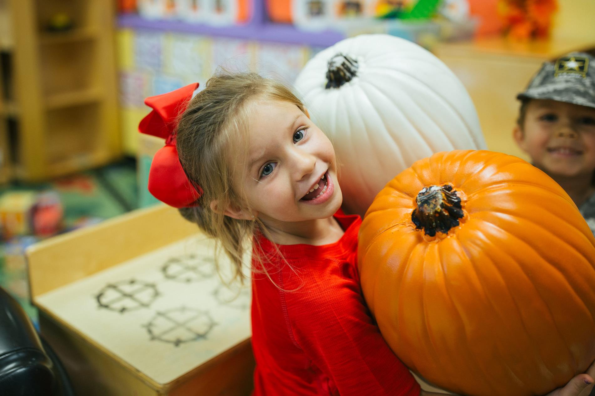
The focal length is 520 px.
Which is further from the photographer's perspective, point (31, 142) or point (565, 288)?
point (31, 142)

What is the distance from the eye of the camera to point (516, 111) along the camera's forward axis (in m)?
1.87

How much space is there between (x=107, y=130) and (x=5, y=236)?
4.78 feet

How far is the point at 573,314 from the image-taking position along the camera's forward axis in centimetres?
67

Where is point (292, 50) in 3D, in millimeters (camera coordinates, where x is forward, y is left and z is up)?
(2980, 30, 845)

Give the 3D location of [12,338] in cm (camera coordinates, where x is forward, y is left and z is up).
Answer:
(87, 47, -23)

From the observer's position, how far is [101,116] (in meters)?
4.05

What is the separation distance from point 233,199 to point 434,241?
329mm

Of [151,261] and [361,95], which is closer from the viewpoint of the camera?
[361,95]

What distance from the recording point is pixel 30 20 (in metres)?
3.40

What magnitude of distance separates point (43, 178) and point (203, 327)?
303 centimetres

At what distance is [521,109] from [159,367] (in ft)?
3.31

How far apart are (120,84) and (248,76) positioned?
11.5 ft

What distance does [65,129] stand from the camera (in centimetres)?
400

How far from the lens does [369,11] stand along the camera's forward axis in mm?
2795

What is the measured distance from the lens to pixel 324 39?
284cm

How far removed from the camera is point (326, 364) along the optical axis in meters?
0.83

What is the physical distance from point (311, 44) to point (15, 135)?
2.38 metres

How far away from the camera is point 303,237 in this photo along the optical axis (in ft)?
3.02

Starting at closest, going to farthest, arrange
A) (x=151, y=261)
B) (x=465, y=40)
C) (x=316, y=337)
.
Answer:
(x=316, y=337)
(x=151, y=261)
(x=465, y=40)

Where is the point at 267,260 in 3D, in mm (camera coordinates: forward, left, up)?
(878, 50, -106)

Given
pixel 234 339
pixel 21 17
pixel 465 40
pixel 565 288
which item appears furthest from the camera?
pixel 21 17

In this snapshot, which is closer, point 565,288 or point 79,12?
point 565,288
